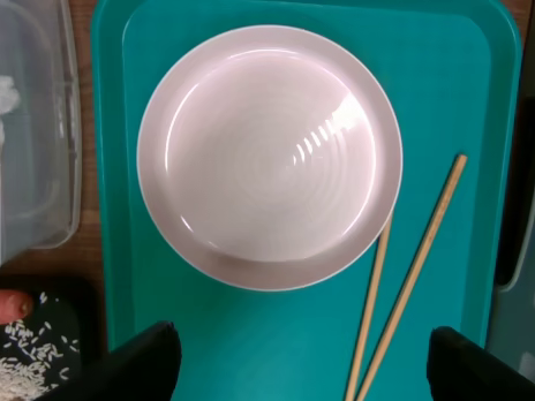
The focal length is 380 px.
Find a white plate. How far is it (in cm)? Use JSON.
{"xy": [270, 143], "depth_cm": 27.6}
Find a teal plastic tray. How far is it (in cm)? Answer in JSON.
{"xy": [266, 340], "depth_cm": 30.9}
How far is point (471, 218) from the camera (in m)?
0.307
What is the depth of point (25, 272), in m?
0.284
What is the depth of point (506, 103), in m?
0.280
